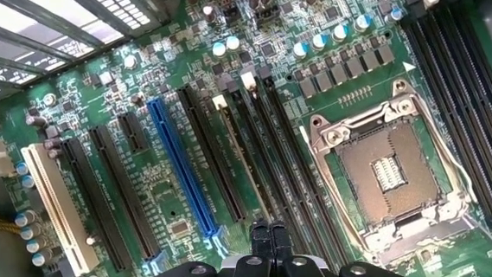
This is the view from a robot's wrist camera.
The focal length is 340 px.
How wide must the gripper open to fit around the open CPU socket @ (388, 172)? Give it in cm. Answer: 7.8 centimetres
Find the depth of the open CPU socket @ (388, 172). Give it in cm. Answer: 21.0 centimetres
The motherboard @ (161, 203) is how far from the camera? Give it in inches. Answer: 8.6 inches
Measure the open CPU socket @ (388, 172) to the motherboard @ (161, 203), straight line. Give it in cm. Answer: 14.4 centimetres
